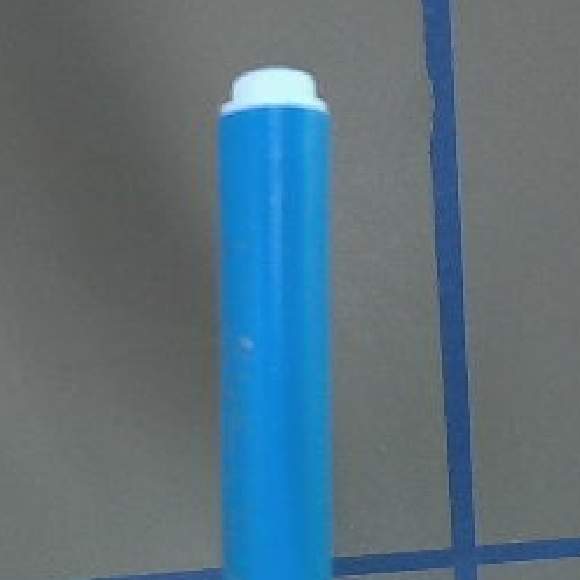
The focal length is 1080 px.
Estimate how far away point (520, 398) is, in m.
0.448
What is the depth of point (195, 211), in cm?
42.5
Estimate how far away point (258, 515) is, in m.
0.143
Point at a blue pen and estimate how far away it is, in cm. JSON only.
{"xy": [274, 120], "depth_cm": 13.9}
